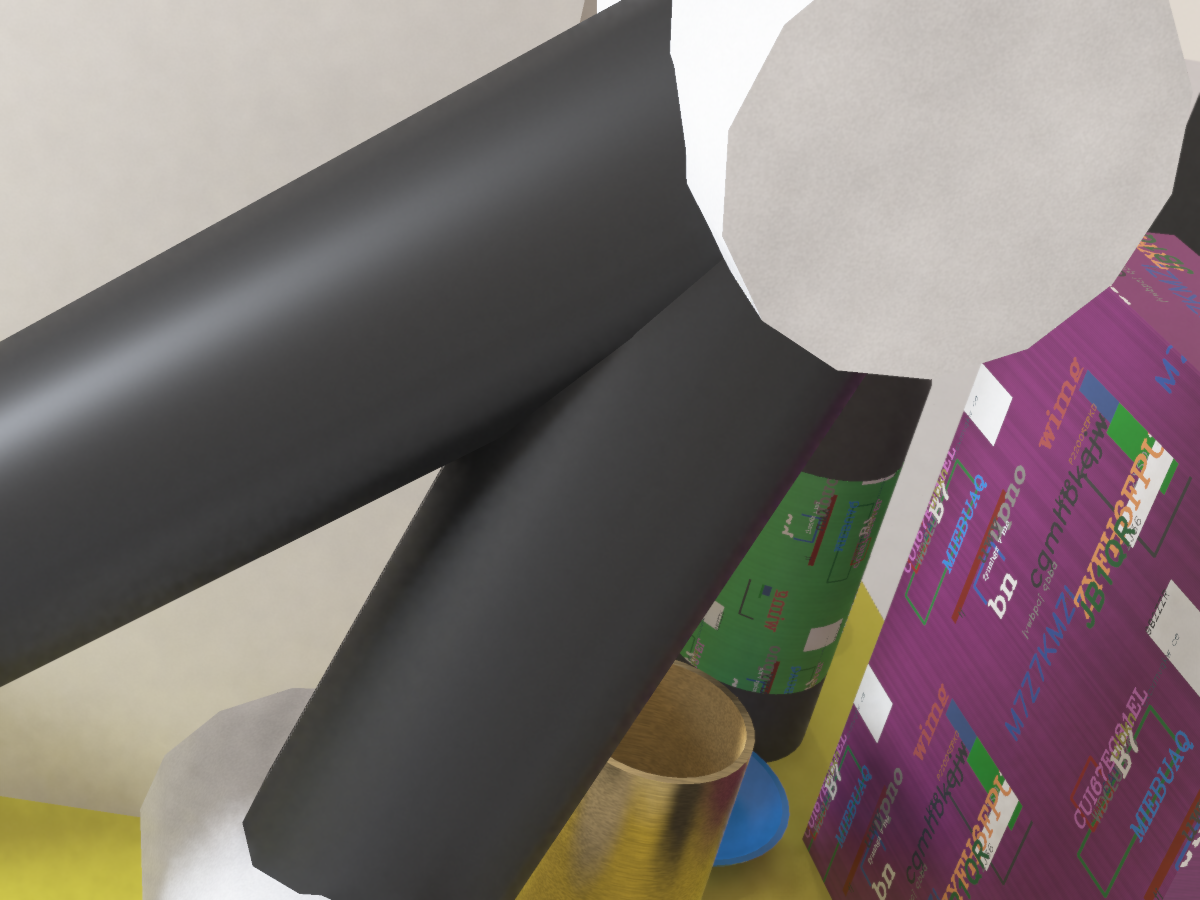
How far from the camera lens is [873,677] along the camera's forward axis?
693mm

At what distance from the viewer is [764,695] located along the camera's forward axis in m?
0.761

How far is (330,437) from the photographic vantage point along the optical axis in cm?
38.7

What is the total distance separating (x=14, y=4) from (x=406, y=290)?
21.3cm

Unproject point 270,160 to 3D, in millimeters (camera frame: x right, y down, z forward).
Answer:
(-101, -88, 539)

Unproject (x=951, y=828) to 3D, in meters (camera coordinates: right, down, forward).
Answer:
(0.126, 0.136, 0.634)

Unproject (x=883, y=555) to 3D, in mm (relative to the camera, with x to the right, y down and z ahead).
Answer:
(424, 158, 2639)

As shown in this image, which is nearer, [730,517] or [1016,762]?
[730,517]

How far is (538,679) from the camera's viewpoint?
0.414 m

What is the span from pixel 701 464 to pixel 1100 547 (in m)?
0.219

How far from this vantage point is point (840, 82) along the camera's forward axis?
0.330 m

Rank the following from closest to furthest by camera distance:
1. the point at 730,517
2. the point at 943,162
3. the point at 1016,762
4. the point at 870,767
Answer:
the point at 943,162 < the point at 730,517 < the point at 1016,762 < the point at 870,767

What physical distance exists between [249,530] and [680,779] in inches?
9.21

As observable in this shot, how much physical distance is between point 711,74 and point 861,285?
0.052m

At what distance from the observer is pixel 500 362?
381 mm

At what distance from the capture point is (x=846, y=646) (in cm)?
87.7

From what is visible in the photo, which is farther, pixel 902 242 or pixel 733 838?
pixel 733 838

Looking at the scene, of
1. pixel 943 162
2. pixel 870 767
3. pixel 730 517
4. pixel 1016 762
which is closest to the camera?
pixel 943 162

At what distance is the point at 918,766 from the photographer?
658mm

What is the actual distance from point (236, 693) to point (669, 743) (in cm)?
16.0

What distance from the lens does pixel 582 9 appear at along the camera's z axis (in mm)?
517

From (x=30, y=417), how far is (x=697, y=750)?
327 mm
